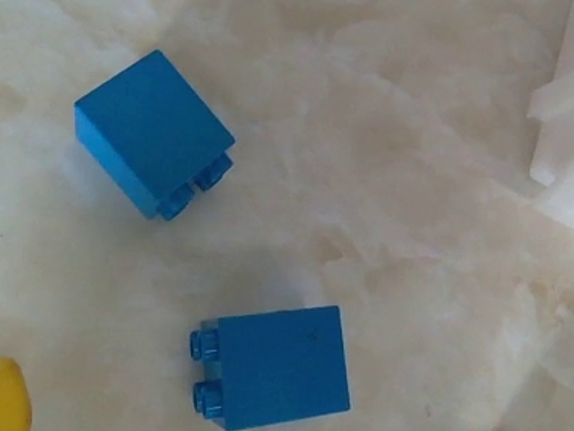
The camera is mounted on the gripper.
If a right-to-left scan line sweeps across the photo, does it pass the gripper after or before the blue lego seen at (x=145, y=126)?
(A) after
(B) before
(B)
Annotating this image, I draw a line starting at the gripper and ending at the blue lego seen at (x=145, y=126). Does it head left or right?
(A) left
(B) right
(A)
